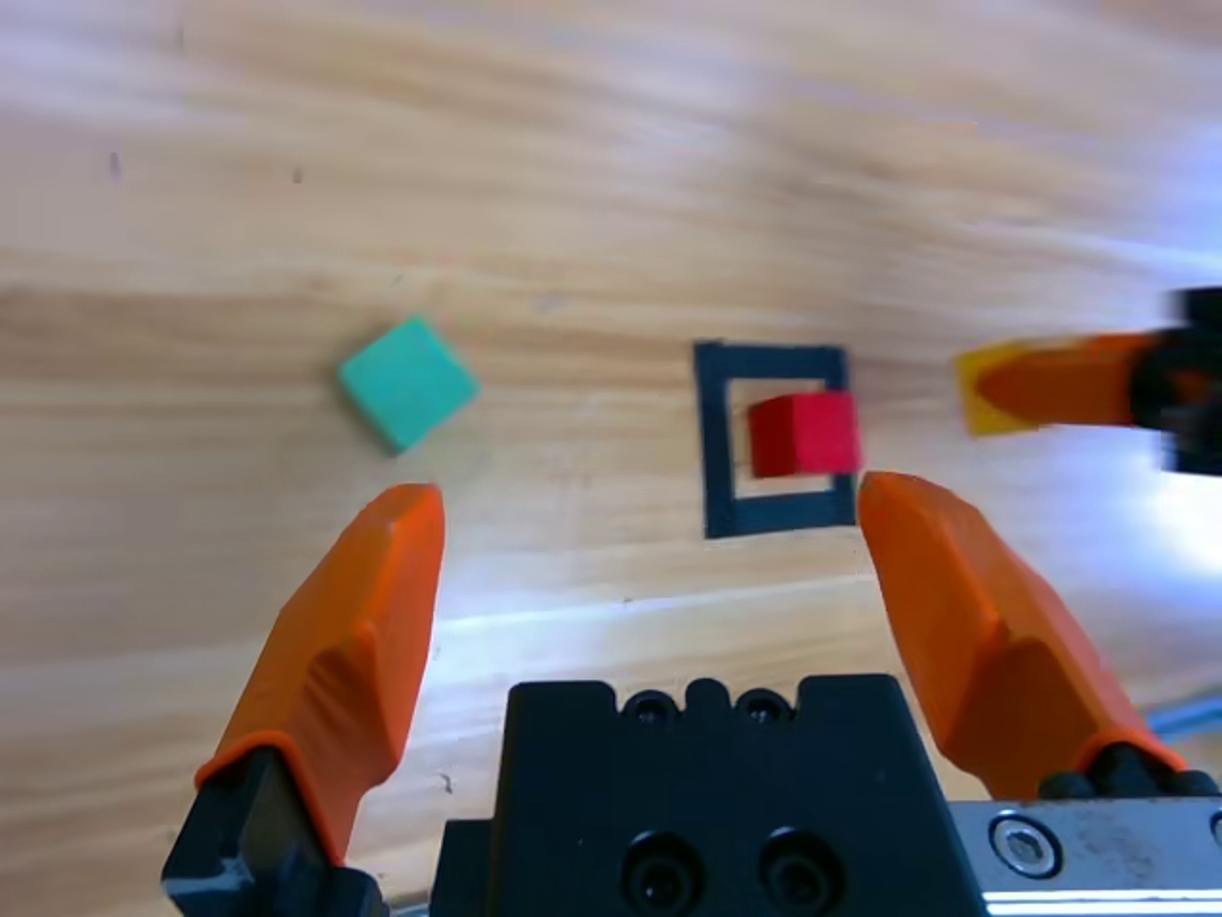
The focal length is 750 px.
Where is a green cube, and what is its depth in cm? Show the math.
Pixel: (405, 381)
Endpoints: (375, 340), (440, 423)
Span in the image = √((440 - 375)² + (423 - 340)²) = 105 px
Actual span ≈ 4.0 cm
Depth = focal length × actual span / span in the image = 750 × 4.0 / 105 = 28.6 cm
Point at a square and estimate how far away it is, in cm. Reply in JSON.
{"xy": [732, 514], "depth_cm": 38.9}
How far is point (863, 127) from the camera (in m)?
0.449
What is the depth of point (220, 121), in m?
0.311
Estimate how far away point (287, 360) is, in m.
0.313
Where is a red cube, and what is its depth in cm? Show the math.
Pixel: (804, 434)
Endpoints: (751, 437), (856, 431)
Span in the image = √((856 - 751)² + (437 - 431)²) = 105 px
Actual span ≈ 5.2 cm
Depth = focal length × actual span / span in the image = 750 × 5.2 / 105 = 37.1 cm
